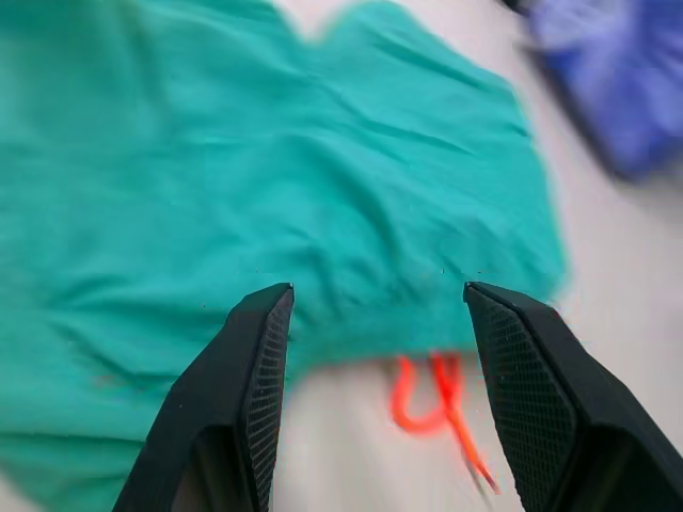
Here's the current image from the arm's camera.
How much deeper does point (445,45) sit in the image than point (390,192)? Use centimetres. No need to be exact.
=> 17 cm.
What distance separates point (390,192) from point (651,137)? Use centimetres. No need to be exact.
=> 37 cm.
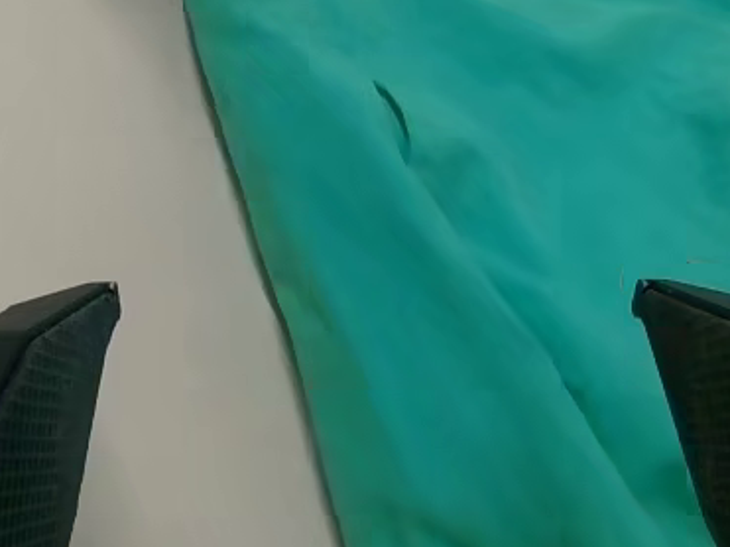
How much deeper does point (374,540) sit in the image than point (705,327)? Use centimetres. No need to be exact.
=> 6 cm.
What distance separates point (246,359) from point (705,327)? Use centimetres. No need to be exact.
=> 9 cm.
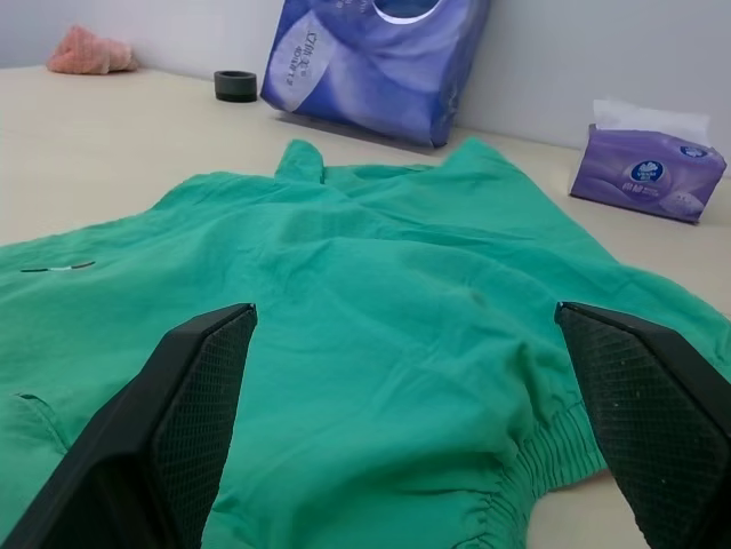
How much deeper does point (552,271) sit in the image than point (70,366)? Use centimetres. No need to be exact.
=> 9 cm.
What distance separates point (302,196) from point (695,335)? Use centimetres. No need to be exact.
=> 27 cm.
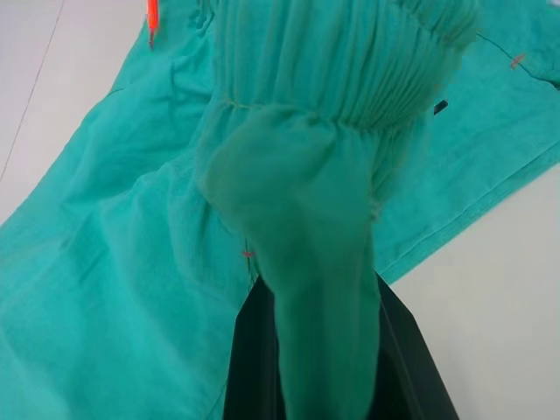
What distance separates point (51,150) from point (482,289)? Use centimetres. No need to be exact.
=> 27 cm.
